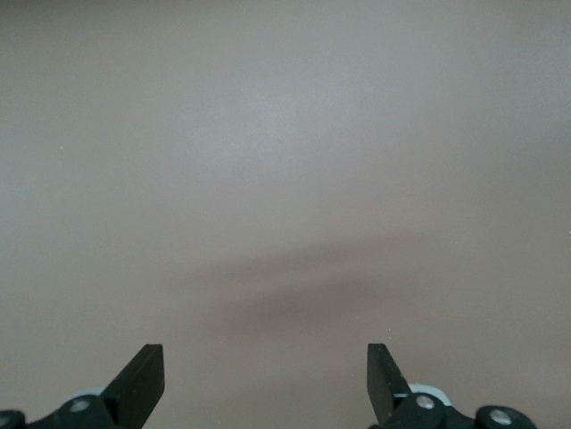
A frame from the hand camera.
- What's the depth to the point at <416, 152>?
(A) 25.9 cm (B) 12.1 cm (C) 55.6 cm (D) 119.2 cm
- C
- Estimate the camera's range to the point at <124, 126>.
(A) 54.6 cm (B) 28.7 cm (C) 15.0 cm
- A
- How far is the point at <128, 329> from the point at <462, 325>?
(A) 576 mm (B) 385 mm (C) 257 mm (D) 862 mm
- A
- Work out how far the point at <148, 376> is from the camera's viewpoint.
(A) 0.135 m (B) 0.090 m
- A
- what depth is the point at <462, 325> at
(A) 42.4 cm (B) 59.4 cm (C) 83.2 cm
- B
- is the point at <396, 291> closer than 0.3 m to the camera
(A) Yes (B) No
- B
